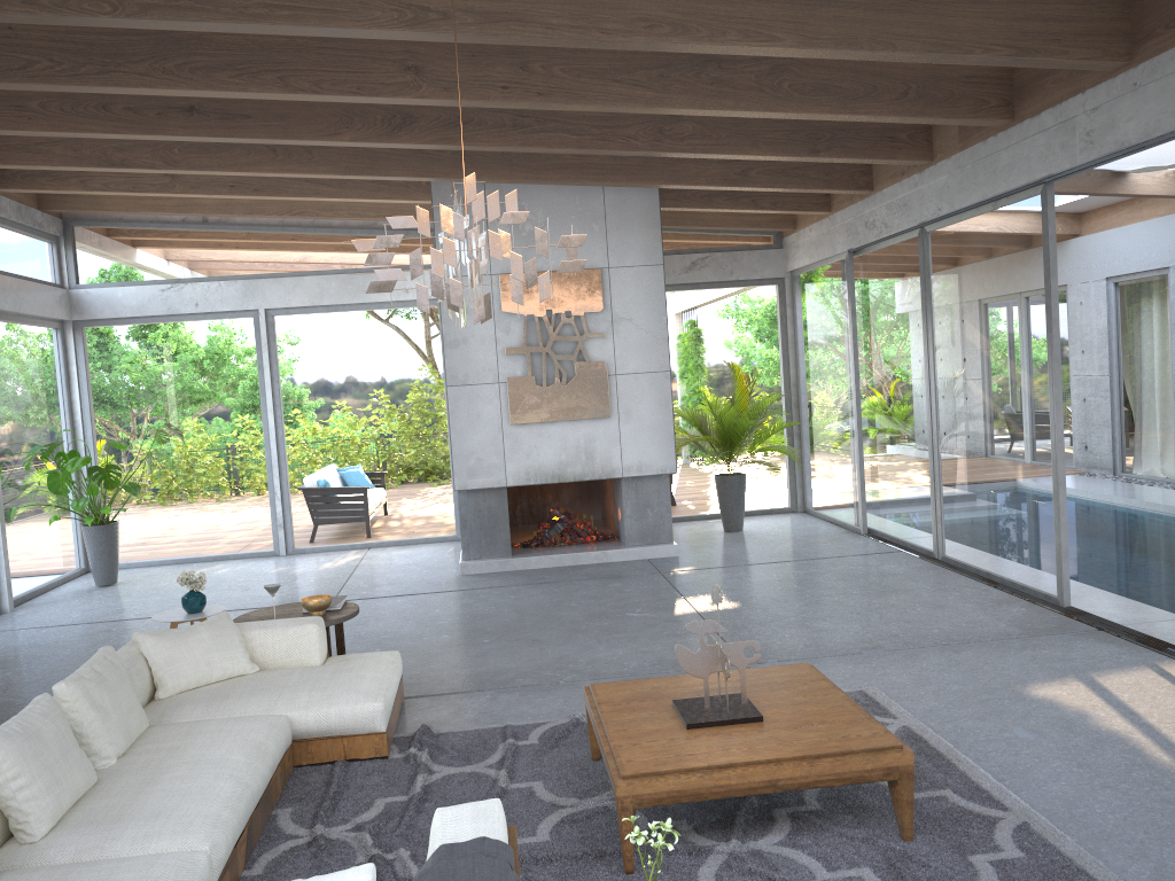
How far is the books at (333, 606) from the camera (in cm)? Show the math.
Edges: (302, 610), (347, 599)
Physical span ≈ 28.1 cm
Span in pixels = √((347 - 302)² + (610 - 599)²) = 46 px
Focal length ≈ 1020 px
Depth = focal length · physical span / span in pixels = 1020 · 28.1 / 46 = 623.1 cm
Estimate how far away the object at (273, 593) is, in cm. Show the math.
Edges: (266, 584), (276, 618)
Physical span ≈ 19.9 cm
Span in pixels = √((276 - 266)² + (618 - 584)²) = 35 px
Depth = focal length · physical span / span in pixels = 1020 · 19.9 / 35 = 579.9 cm
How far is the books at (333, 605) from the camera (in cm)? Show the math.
Edges: (305, 597), (346, 595)
Physical span ≈ 24.9 cm
Span in pixels = √((346 - 305)² + (597 - 595)²) = 41 px
Depth = focal length · physical span / span in pixels = 1020 · 24.9 / 41 = 619.5 cm
